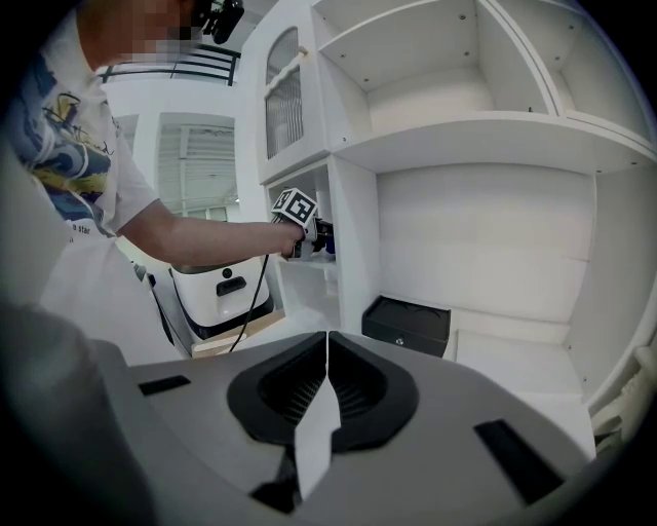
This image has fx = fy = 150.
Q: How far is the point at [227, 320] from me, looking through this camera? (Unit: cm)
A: 72.0cm
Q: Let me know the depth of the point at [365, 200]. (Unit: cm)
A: 40.8cm
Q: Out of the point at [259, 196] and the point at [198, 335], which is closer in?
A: the point at [198, 335]
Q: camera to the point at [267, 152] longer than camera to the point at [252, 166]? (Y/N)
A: N
